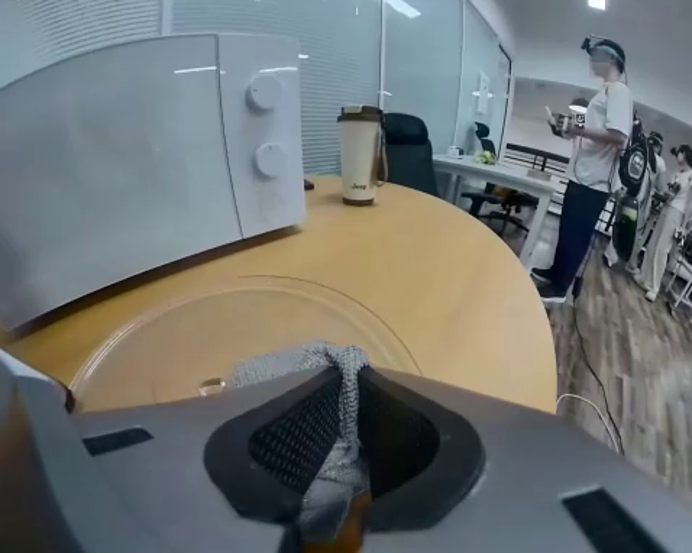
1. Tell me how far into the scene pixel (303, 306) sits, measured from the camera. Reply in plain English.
Looks like 19.4 centimetres.
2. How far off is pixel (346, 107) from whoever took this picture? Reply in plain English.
Roughly 32.4 centimetres.
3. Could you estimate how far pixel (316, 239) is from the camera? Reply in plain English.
The camera is 30.6 centimetres from pixel (316, 239).
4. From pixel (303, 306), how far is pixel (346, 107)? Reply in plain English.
Best guess: 35.2 centimetres.
